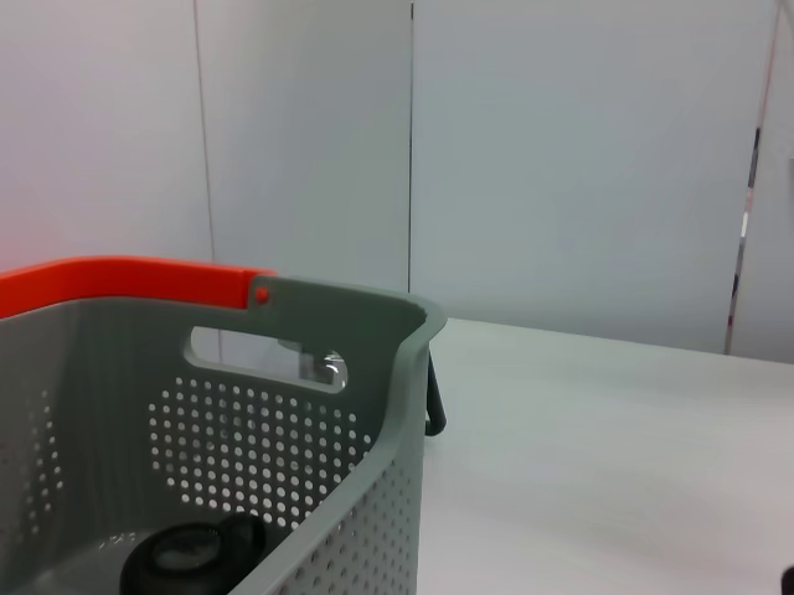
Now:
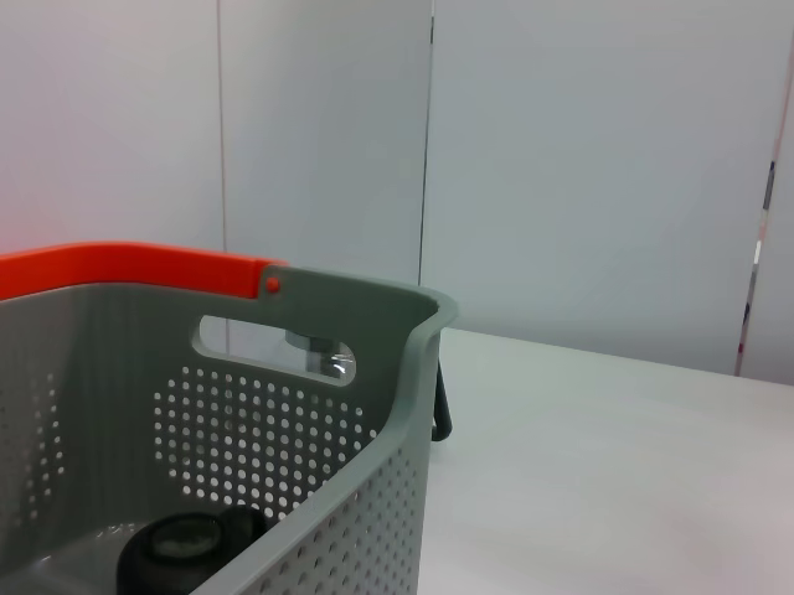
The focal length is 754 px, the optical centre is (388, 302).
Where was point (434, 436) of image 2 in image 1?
[428, 431]
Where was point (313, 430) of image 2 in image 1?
[308, 437]
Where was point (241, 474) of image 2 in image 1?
[238, 481]
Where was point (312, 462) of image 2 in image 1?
[308, 468]
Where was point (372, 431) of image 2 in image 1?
[366, 437]
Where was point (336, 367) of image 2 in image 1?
[329, 367]
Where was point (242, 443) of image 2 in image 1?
[238, 450]
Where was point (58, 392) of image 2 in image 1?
[53, 408]
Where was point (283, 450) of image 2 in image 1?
[279, 457]
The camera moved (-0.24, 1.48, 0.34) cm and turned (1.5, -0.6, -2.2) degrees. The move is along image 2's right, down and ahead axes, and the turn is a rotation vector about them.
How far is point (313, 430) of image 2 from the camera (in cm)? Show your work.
In image 1: (308, 437)
Lens distortion: small
Corrected for the turn = (308, 437) rotated by (-1.5, 0.6, 2.2) degrees = (310, 454)
Disparity in y = 454 - 430 = 24 px
Pixels from centre = 454 - 302 = 152 px
Depth = (focal length * move down - pixels from centre * move ahead) / disparity = (754 * 1.48 - 152 * 0.34) / 24 = (1115.92 - 51.68) / 24 = 1064.24 / 24 = 44.3 cm
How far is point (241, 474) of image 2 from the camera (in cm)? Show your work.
In image 1: (238, 481)
Lens distortion: small
Corrected for the turn = (238, 481) rotated by (-1.5, 0.6, 2.2) degrees = (238, 496)
Disparity in y = 496 - 474 = 22 px
Pixels from centre = 496 - 302 = 194 px
Depth = (focal length * move down - pixels from centre * move ahead) / disparity = (754 * 1.48 - 194 * 0.34) / 22 = (1115.92 - 65.96) / 22 = 1049.96 / 22 = 47.7 cm
